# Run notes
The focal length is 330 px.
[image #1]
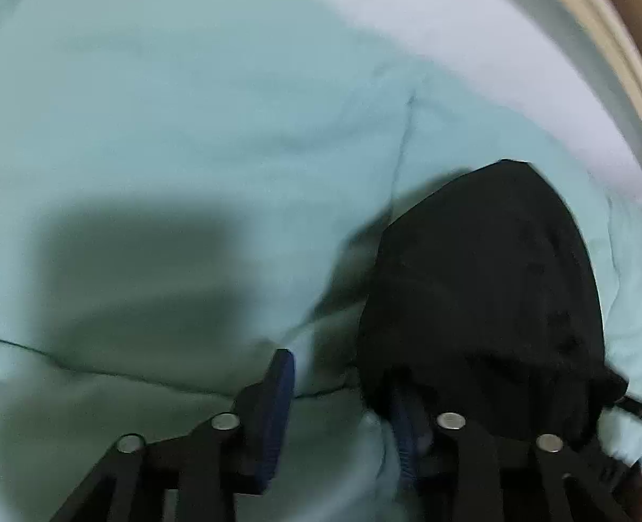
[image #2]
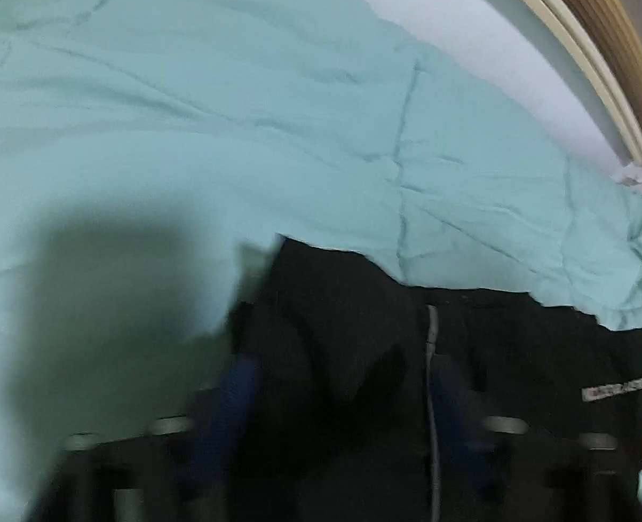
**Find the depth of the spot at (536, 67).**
46 centimeters

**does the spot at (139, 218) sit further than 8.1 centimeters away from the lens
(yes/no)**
Yes

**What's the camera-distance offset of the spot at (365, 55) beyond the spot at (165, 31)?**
11 centimeters

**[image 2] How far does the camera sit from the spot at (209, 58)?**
22 centimeters

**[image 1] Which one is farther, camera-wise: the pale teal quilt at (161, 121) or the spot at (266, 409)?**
The pale teal quilt at (161, 121)

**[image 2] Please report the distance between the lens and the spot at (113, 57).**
17 centimeters

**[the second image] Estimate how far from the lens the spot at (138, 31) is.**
20 centimeters

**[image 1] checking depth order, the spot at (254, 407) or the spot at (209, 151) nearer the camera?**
The spot at (254, 407)

